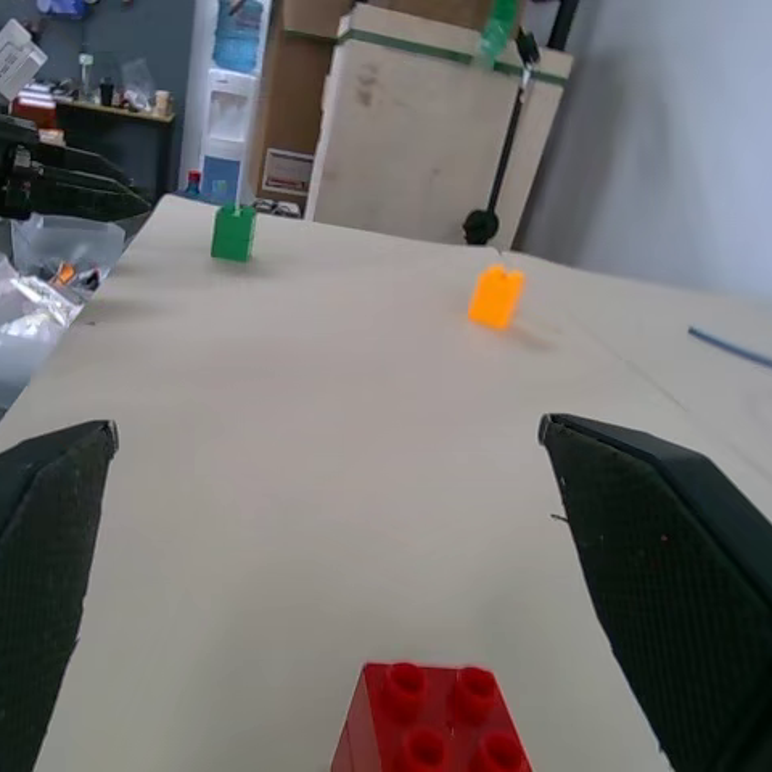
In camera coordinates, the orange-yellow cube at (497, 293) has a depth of 0.502 meters.
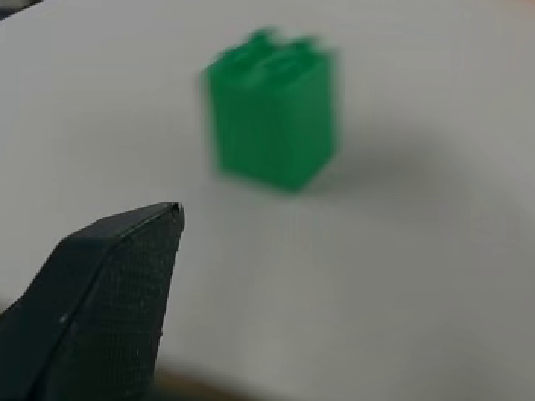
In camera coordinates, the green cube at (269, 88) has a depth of 0.177 meters.
